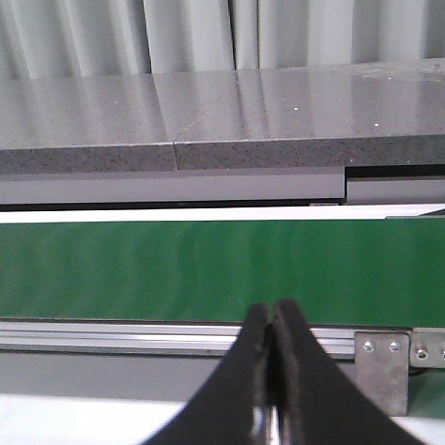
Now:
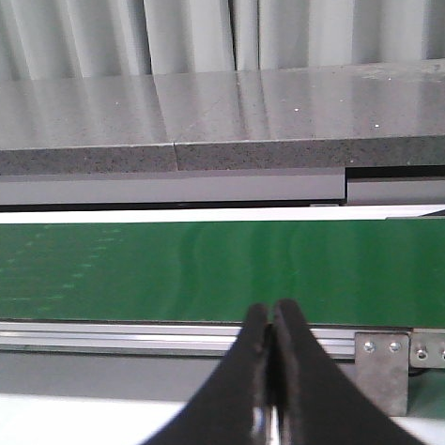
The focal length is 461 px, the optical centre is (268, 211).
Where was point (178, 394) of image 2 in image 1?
[178, 394]
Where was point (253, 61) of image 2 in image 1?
[253, 60]
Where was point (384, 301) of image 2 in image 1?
[384, 301]
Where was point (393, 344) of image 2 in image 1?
[393, 343]
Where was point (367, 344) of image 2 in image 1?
[367, 343]
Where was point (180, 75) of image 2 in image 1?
[180, 74]
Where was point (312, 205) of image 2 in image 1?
[311, 204]
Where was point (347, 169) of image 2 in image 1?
[347, 168]
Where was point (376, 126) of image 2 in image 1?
[376, 125]
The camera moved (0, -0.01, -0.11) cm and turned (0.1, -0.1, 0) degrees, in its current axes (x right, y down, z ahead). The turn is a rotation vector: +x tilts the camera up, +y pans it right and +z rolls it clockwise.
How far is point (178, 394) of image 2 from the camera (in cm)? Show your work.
Same point in image 1: (178, 394)
Lens distortion: small
With the camera's turn undone = (178, 394) rotated by (-0.1, 0.1, 0) degrees = (179, 395)
Parallax in x = 179 - 178 = 1 px, too small to triangulate
Depth by eye: about 34.7 cm
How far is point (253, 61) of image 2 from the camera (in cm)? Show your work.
Same point in image 1: (253, 60)
Lens distortion: small
With the camera's turn undone = (253, 60) rotated by (-0.1, 0.1, 0) degrees = (254, 61)
Parallax in x = 254 - 253 = 1 px, too small to triangulate
Depth by eye: about 116.2 cm
